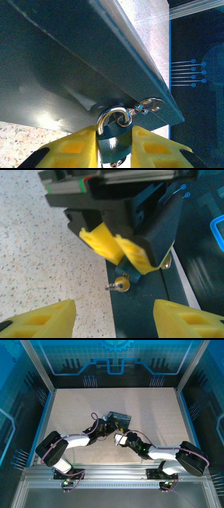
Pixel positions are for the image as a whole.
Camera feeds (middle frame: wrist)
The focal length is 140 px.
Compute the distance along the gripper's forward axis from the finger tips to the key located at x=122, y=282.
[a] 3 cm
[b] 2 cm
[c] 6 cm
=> a
